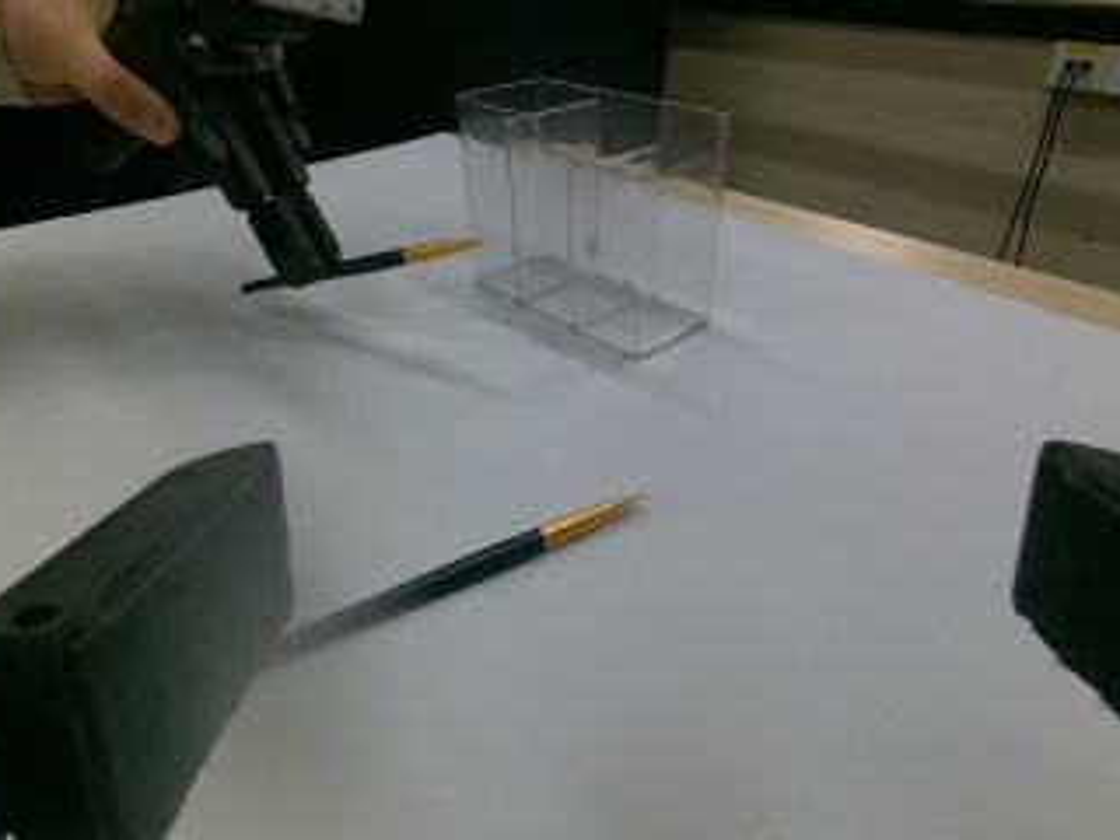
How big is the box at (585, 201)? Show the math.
Physical size ≈ 12.1 cm
Opposite edges: (576, 325), (595, 88)
Size in pixels = √((595 - 576)² + (325 - 88)²) = 238 px
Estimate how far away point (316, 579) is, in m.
0.238
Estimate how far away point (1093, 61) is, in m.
1.187
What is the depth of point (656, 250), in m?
0.325
